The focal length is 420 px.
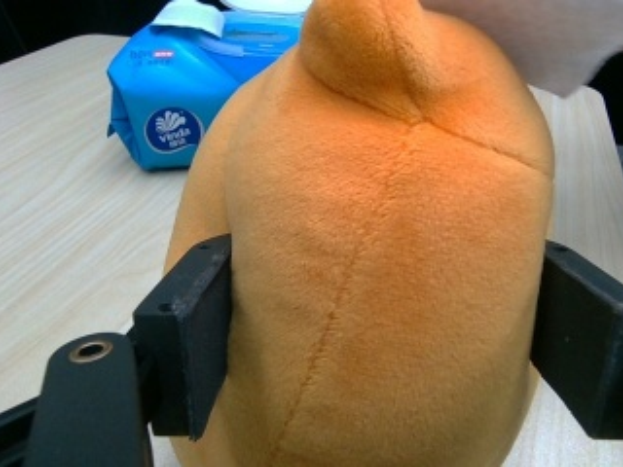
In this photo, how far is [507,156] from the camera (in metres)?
0.071

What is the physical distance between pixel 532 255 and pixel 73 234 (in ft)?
0.799

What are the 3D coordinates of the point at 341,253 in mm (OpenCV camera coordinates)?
(5, 3, 70)

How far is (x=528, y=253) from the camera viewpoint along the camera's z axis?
0.239 feet

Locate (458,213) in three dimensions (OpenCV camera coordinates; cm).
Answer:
(2.4, -0.3, 6.9)

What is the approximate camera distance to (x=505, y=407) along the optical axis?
76 millimetres

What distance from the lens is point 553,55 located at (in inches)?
3.60

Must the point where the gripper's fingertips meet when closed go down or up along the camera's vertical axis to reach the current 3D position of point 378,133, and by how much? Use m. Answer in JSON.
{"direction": "up", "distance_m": 0.024}

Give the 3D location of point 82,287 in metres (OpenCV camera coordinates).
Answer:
(-0.112, 0.026, 0.214)

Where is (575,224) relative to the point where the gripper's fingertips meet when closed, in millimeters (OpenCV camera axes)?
(129, -11, 114)

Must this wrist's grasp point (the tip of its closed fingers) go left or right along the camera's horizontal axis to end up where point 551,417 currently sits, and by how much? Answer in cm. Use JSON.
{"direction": "right", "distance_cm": 7.0}

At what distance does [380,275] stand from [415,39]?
3.9 cm

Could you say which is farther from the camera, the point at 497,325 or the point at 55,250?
the point at 55,250

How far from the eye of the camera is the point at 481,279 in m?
0.069

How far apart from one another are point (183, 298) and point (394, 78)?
5.0cm

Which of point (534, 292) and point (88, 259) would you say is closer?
point (534, 292)

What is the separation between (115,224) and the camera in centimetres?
24.9

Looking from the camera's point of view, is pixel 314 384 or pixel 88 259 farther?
pixel 88 259

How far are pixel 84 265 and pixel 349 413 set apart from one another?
199 millimetres

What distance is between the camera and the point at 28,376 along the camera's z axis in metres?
0.178

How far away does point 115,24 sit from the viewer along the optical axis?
1194mm

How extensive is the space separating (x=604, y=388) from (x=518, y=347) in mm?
14

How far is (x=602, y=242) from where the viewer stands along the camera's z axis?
0.701 feet

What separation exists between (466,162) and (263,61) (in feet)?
0.713

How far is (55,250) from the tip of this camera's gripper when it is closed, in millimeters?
199
